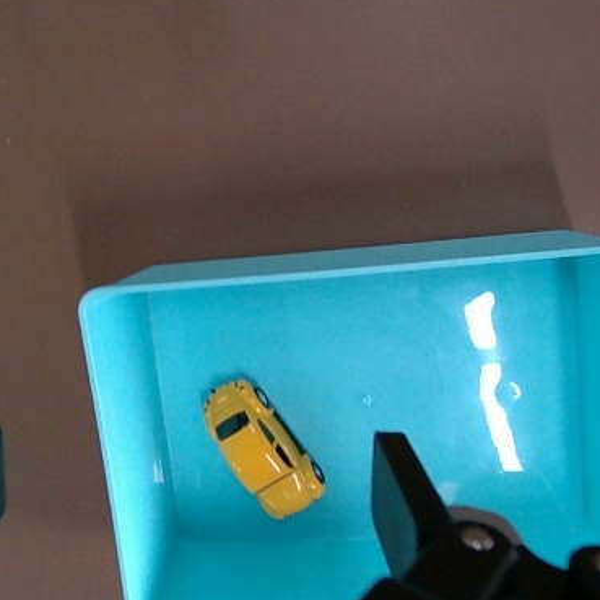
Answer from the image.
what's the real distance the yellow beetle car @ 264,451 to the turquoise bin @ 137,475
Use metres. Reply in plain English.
In the real scene, the yellow beetle car @ 264,451 and the turquoise bin @ 137,475 are separated by 0.087 m, point to point.

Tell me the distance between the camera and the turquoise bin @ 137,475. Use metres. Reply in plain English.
From the lens, the turquoise bin @ 137,475 is about 0.417 m away.

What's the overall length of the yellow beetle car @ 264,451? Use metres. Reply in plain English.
The length of the yellow beetle car @ 264,451 is about 0.104 m.

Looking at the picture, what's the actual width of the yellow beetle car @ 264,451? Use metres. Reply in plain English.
Edge to edge, the yellow beetle car @ 264,451 spans 0.049 m.

